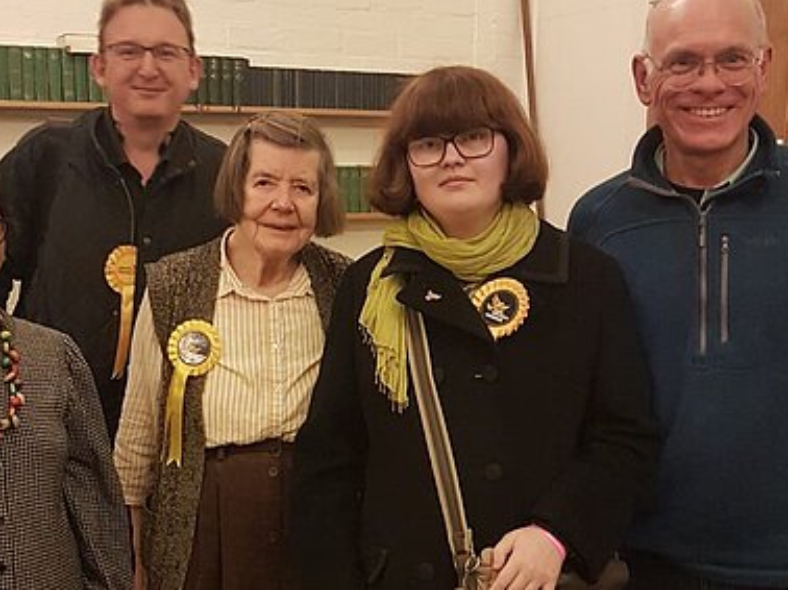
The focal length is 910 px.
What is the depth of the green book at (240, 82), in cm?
452.3
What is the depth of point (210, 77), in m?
4.477
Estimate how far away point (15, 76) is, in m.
4.152
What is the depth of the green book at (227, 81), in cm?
450.4
